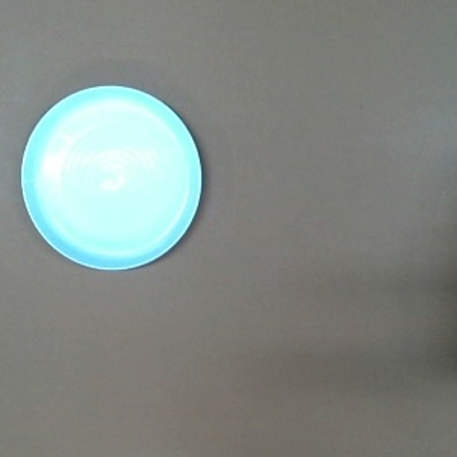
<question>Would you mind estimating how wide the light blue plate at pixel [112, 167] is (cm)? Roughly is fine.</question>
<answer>roughly 18 cm</answer>
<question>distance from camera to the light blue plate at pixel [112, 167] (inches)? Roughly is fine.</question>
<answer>Roughly 24 in.</answer>
